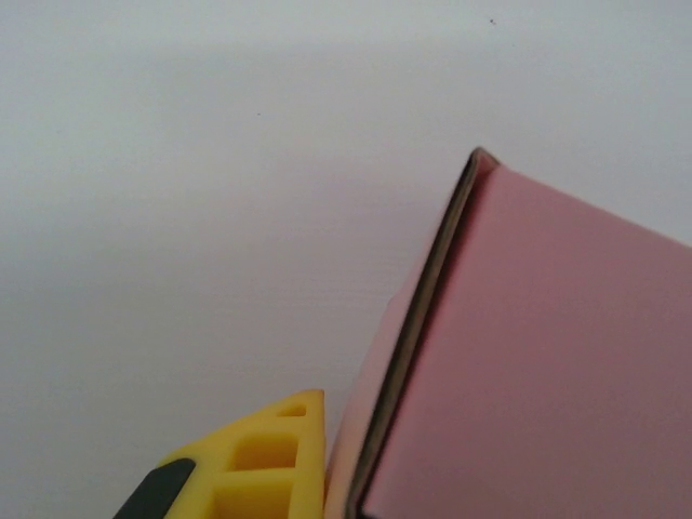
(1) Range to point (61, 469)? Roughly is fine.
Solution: about 13cm
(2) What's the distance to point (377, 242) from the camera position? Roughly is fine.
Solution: about 16cm
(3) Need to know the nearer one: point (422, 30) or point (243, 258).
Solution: point (243, 258)
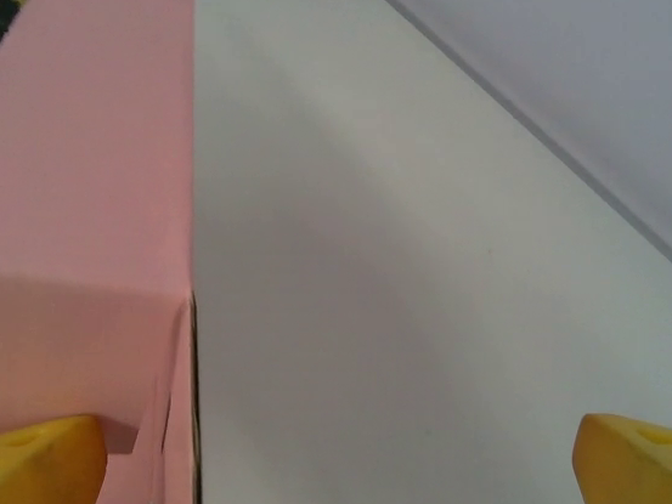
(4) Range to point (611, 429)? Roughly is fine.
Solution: about 8cm
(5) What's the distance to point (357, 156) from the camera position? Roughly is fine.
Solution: about 45cm
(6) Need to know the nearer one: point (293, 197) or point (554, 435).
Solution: point (554, 435)
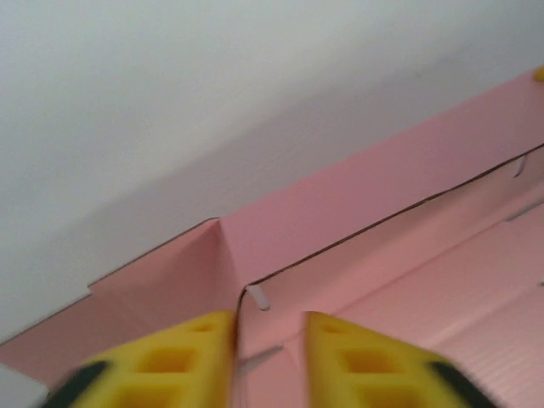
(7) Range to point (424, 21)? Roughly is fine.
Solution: about 24cm
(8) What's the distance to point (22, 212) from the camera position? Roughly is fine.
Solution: about 19cm
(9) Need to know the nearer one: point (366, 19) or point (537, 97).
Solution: point (537, 97)
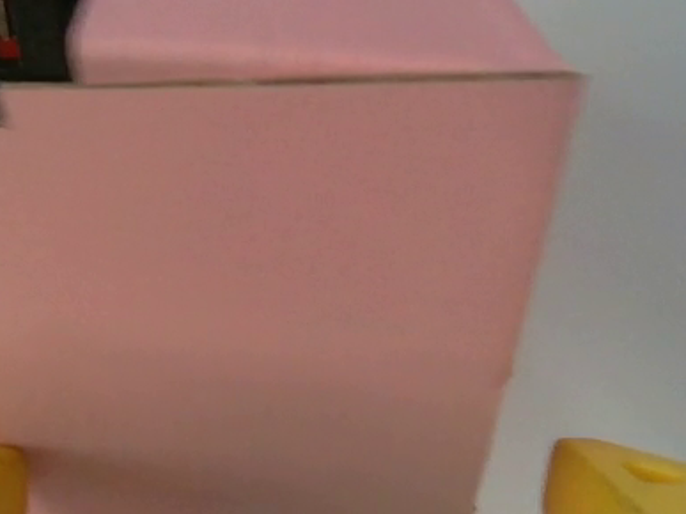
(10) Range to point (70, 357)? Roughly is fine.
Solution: about 8cm
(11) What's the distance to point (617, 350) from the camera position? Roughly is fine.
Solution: about 28cm
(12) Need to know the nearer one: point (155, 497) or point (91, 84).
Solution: point (91, 84)
